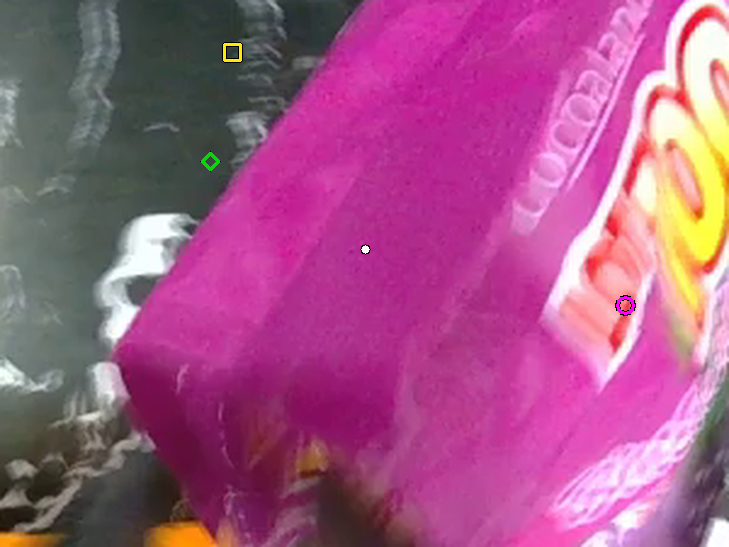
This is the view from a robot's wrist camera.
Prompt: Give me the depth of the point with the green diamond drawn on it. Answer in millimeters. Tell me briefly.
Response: 239 mm, roughly.

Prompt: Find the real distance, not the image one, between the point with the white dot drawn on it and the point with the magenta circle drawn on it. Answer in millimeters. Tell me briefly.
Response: Best guess: 40 mm.

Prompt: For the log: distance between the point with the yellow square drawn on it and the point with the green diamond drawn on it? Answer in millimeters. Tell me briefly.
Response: About 27 mm apart.

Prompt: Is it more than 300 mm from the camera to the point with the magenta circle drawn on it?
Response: No

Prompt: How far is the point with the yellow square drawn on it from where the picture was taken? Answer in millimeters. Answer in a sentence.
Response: Its depth is about 238 mm.

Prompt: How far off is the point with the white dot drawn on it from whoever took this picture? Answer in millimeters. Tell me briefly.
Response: 139 mm or so.

